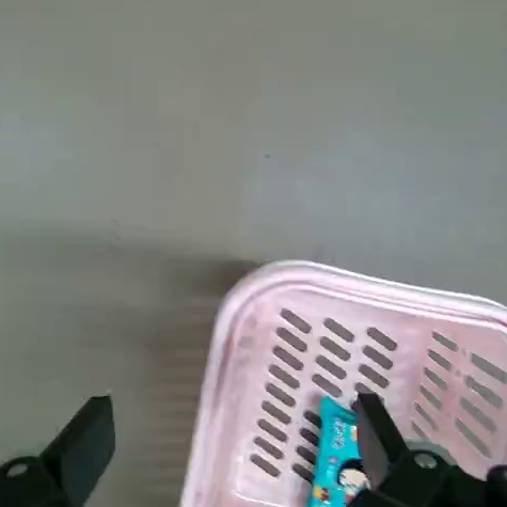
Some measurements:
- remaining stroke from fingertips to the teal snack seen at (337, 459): 0.188 m.
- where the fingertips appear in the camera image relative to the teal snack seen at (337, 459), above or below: Above.
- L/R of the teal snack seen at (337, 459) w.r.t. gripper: Right.
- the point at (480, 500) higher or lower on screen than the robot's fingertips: Lower.
